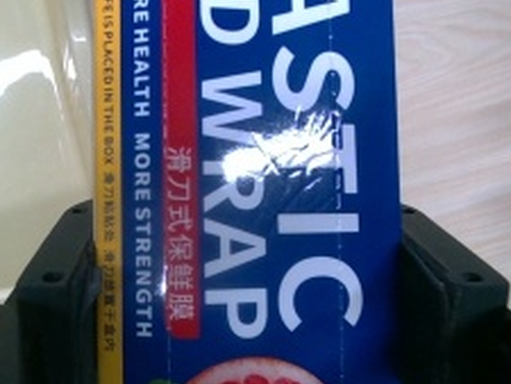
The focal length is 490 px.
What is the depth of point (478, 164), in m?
0.425
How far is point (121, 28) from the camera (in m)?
0.085
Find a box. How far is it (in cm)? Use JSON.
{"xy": [246, 173], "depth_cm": 8.5}
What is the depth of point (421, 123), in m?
0.408
